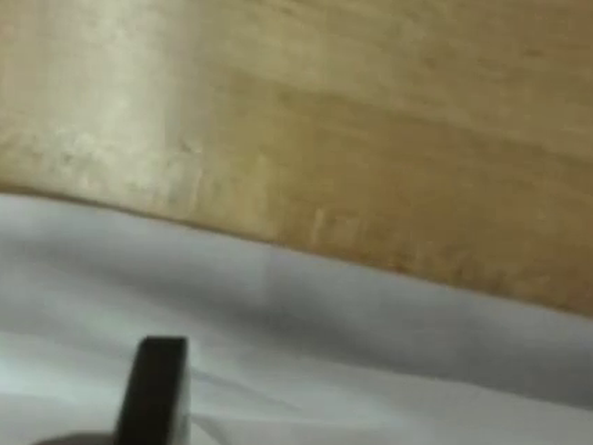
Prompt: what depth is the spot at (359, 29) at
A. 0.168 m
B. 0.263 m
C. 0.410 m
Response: A

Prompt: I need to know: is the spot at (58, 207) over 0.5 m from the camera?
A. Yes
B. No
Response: B

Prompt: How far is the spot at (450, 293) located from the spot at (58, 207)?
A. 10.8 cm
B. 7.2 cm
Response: B

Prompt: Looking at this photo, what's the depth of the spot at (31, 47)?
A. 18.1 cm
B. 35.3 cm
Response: A

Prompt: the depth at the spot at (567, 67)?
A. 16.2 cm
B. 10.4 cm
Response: A

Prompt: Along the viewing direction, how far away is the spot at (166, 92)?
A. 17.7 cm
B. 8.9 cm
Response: A

